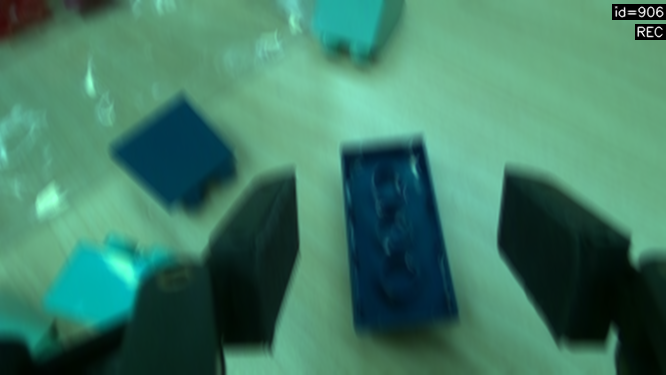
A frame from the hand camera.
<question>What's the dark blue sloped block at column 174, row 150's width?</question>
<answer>About 31 mm.</answer>
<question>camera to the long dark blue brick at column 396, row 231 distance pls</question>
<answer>About 130 mm.</answer>
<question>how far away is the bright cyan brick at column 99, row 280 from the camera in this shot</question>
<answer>About 107 mm.</answer>
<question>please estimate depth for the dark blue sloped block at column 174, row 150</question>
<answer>About 135 mm.</answer>
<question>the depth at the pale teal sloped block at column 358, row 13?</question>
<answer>About 162 mm.</answer>
